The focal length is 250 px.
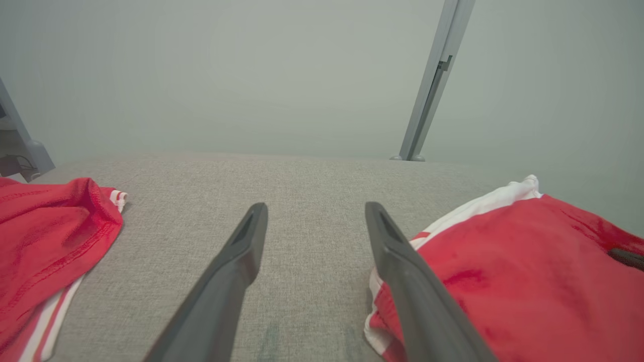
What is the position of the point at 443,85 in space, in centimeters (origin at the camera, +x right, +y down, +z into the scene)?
(30.3, -26.9, 61.7)

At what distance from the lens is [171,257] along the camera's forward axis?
19.1 centimetres

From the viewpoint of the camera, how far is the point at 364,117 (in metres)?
0.639

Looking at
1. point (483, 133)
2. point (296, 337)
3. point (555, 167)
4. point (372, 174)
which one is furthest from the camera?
point (555, 167)

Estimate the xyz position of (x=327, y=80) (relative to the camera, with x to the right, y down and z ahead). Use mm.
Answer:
(10, -262, 579)

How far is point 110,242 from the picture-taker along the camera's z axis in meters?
0.196

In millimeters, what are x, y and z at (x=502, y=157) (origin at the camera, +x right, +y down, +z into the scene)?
(554, -105, 751)

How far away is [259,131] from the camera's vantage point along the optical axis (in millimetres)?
635

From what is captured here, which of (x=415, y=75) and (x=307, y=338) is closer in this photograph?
(x=307, y=338)

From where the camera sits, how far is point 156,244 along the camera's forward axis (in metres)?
0.201

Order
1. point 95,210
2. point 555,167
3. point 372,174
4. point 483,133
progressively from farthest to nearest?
point 555,167
point 483,133
point 372,174
point 95,210

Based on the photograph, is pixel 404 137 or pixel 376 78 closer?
pixel 376 78

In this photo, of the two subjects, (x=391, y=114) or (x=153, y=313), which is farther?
(x=391, y=114)

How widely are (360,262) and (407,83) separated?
54.1 cm

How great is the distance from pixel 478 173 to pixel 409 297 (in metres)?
0.387

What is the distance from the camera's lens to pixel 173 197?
257mm

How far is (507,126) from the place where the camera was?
692 mm

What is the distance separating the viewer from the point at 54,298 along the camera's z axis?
6.02 inches

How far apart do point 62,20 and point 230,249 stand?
0.727 m

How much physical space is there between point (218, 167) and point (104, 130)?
1.641ft

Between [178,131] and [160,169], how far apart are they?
0.364m

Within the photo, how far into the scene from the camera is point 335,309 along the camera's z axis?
0.550 ft

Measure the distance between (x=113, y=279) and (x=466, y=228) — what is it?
0.272m
